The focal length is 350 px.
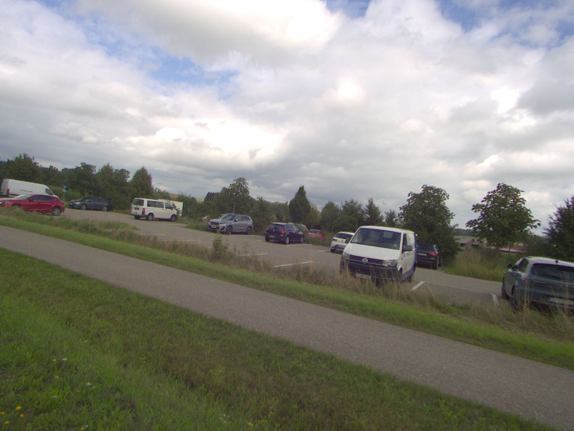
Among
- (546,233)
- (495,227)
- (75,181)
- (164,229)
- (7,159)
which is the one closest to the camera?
(495,227)

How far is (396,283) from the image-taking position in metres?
10.2

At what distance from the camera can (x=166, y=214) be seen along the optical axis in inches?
1359

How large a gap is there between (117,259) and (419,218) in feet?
70.6

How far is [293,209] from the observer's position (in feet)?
149

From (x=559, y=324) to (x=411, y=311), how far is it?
3715 mm

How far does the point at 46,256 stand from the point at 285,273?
700cm

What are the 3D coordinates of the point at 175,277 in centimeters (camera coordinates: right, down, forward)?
(-280, 149, 876)

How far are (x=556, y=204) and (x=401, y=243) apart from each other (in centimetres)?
2472

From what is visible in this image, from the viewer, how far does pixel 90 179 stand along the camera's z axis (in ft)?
136

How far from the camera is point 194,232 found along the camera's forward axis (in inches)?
1024

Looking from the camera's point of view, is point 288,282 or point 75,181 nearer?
point 288,282

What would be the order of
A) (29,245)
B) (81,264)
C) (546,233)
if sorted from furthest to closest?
(546,233)
(29,245)
(81,264)

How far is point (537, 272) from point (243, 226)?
22.2 m

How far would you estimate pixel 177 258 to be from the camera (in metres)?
11.5

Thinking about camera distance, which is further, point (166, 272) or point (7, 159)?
point (7, 159)

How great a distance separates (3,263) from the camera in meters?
8.05

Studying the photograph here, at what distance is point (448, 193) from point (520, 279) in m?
18.1

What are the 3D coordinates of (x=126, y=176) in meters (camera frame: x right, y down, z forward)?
(-20.49, -4.80, 44.60)

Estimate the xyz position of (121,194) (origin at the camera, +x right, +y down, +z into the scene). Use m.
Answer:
(-20.10, -2.47, 42.38)

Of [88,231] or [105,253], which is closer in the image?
[105,253]

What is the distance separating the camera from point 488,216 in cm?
2162

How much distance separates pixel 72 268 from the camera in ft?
26.7
